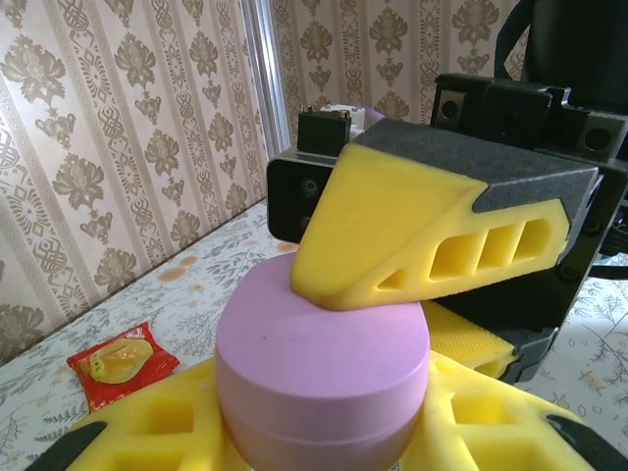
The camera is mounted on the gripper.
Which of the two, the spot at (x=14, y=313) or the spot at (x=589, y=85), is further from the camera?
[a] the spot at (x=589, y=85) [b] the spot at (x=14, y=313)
b
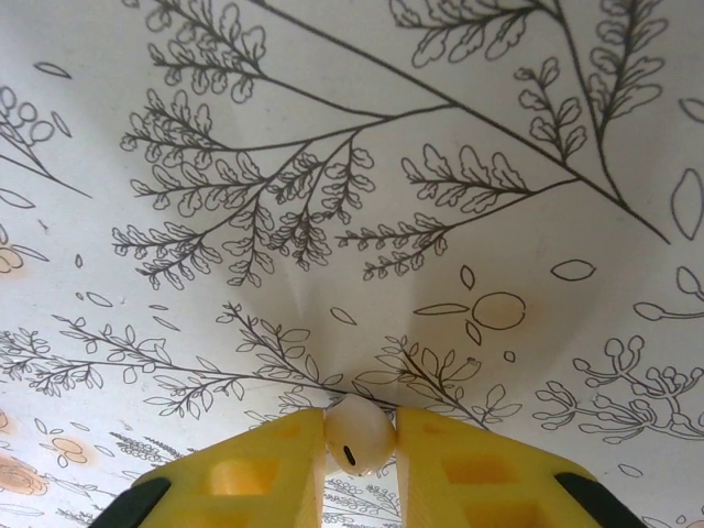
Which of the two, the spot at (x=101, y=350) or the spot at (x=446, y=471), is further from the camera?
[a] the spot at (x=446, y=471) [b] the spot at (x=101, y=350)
b
